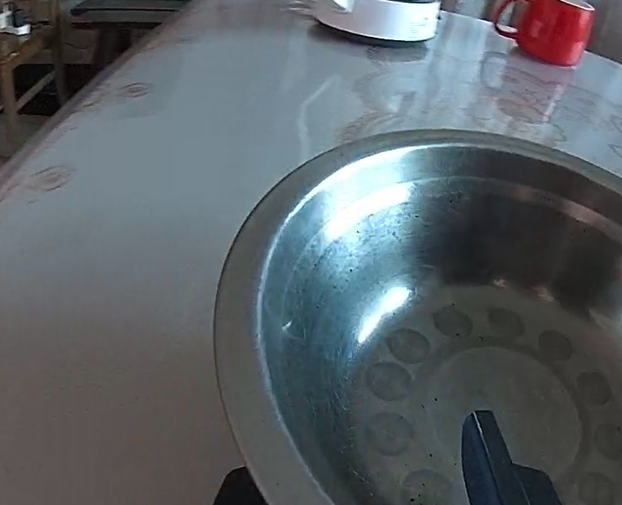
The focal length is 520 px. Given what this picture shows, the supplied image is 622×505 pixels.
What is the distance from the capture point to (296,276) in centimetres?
13.8

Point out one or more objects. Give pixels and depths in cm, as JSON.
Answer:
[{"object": "wide steel basin", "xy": [476, 306], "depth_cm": 17.5}]

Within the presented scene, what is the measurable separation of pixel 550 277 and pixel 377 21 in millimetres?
372

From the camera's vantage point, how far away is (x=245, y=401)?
0.094 metres

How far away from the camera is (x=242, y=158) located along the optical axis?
0.306 m

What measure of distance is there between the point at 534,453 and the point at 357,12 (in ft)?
1.440

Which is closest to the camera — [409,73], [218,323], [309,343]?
[218,323]

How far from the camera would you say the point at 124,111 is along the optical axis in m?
0.340

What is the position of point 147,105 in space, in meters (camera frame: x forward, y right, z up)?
(0.349, -0.120, 0.106)

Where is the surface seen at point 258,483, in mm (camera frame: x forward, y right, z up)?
(82, -10, -39)

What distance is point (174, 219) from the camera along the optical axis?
258 millimetres

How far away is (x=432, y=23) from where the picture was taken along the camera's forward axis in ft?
1.624

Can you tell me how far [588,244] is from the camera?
0.173m

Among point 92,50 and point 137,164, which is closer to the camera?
point 137,164

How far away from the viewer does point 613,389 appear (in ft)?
0.519

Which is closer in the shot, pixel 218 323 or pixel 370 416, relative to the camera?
pixel 218 323

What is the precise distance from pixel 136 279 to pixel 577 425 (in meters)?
0.191

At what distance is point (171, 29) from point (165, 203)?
0.295 m
